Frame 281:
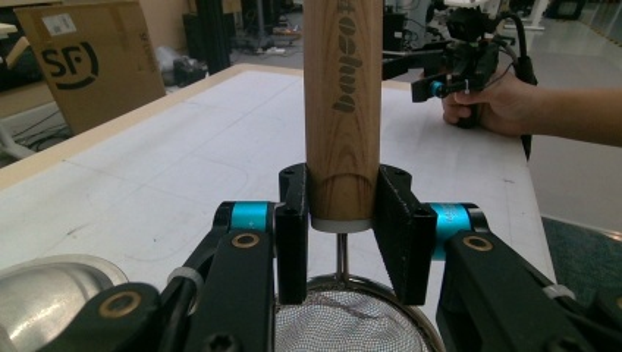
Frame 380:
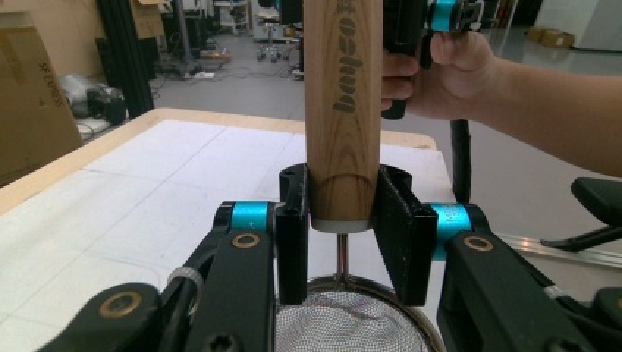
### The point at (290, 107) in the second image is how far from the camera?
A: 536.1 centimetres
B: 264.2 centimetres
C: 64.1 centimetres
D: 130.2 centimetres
B

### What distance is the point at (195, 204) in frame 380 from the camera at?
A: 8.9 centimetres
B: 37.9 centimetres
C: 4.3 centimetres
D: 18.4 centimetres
B

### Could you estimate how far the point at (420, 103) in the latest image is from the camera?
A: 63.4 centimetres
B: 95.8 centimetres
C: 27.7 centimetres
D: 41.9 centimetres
C

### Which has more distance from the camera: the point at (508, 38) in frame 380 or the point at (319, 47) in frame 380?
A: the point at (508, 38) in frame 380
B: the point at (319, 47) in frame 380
A

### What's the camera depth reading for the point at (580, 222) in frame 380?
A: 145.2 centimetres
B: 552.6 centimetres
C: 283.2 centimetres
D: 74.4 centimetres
A

